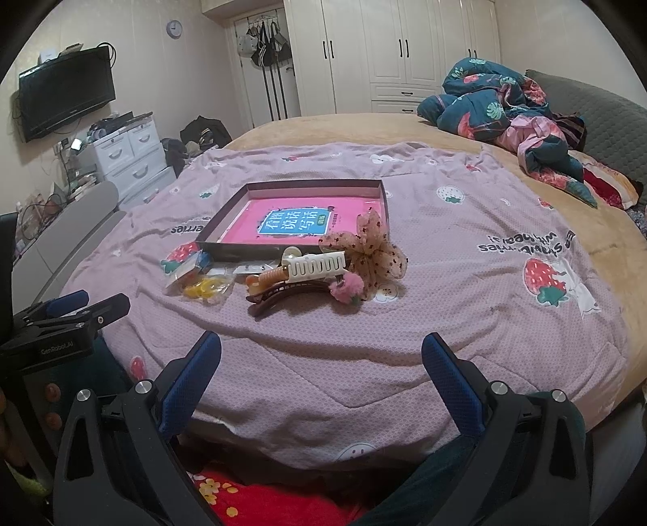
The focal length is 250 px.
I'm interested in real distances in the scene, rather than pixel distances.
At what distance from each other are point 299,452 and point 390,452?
0.303 feet

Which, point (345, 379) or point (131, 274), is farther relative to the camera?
point (131, 274)

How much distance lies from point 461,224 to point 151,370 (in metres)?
0.530

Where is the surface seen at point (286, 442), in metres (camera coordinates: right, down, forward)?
(-0.036, 0.181, 0.205)

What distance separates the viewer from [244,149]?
992mm

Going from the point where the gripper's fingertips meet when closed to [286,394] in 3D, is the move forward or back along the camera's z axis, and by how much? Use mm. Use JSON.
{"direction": "forward", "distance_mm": 90}

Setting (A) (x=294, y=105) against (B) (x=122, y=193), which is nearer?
(B) (x=122, y=193)

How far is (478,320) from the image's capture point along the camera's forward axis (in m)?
0.242

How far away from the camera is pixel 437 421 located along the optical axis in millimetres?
183

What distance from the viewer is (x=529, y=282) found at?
26.9 cm

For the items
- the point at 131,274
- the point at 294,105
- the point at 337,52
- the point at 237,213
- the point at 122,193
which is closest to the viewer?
the point at 131,274

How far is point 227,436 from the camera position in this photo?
0.222 m

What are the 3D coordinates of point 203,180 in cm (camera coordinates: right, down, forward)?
(-37.2, -27.0, 68.7)

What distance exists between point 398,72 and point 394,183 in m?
2.441

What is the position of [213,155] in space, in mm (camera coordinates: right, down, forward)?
(-432, -445, 860)

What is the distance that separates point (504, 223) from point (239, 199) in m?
0.548

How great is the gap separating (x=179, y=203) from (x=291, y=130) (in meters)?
0.863

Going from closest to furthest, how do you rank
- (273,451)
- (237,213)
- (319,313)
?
(273,451), (319,313), (237,213)

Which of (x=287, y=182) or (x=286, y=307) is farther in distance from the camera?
(x=287, y=182)

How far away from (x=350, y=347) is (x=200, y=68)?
3.171m

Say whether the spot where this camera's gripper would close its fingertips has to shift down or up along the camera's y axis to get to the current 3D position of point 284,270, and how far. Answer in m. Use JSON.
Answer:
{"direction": "up", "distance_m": 0.032}

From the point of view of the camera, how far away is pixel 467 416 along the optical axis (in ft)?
0.212

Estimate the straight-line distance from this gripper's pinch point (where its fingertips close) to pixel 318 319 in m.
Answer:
0.155

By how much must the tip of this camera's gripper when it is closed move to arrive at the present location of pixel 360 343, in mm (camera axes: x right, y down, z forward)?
(38, 42, 113)

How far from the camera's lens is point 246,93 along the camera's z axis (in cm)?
277.6

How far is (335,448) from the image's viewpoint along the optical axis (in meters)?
0.197

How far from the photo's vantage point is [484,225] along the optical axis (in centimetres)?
37.7
